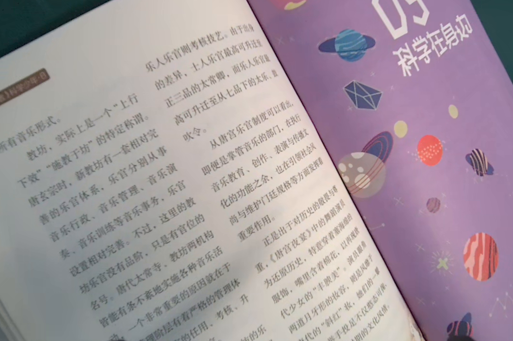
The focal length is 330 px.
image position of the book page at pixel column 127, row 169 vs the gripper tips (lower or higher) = higher
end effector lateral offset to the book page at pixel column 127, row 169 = 3 inches left
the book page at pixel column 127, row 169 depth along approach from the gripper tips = 2 inches
